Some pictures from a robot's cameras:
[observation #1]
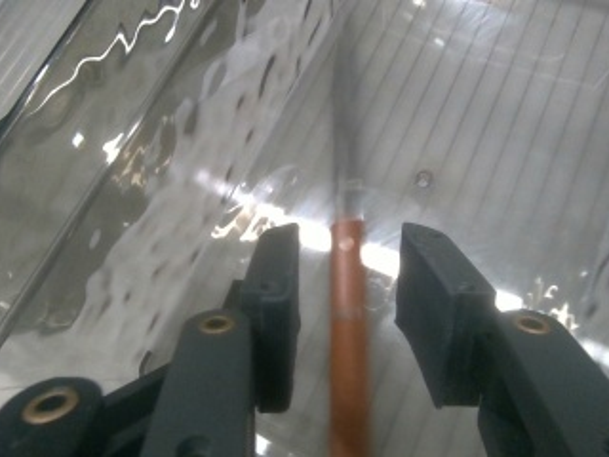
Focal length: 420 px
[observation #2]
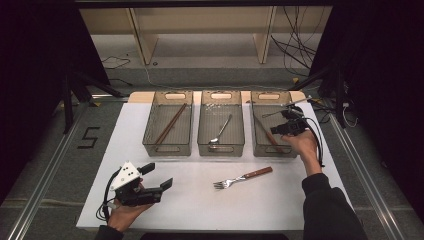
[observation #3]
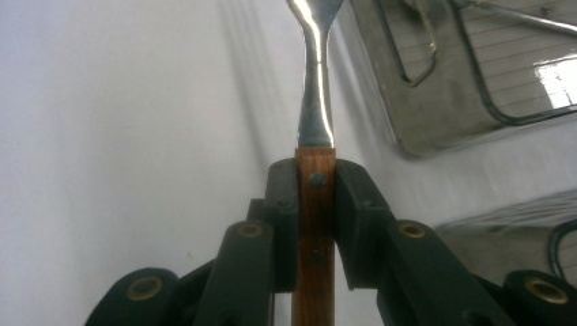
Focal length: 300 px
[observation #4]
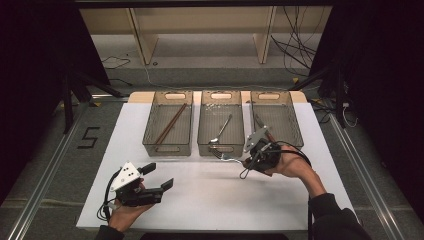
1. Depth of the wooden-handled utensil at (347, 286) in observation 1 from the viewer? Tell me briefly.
Around 0.167 metres.
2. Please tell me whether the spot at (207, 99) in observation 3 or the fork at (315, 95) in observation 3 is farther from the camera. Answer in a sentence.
The spot at (207, 99) in observation 3, it's more distant.
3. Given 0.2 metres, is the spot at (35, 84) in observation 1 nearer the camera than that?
yes
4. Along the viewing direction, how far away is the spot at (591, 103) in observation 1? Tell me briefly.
0.181 metres, roughly.
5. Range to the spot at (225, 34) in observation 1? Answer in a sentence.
It's about 0.137 metres away.
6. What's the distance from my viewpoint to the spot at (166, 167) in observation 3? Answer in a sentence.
The spot at (166, 167) in observation 3 sits about 0.166 metres away.
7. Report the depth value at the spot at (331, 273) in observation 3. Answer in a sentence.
The spot at (331, 273) in observation 3 sits about 0.090 metres away.
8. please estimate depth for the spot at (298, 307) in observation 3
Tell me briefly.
Depth: 0.089 metres.
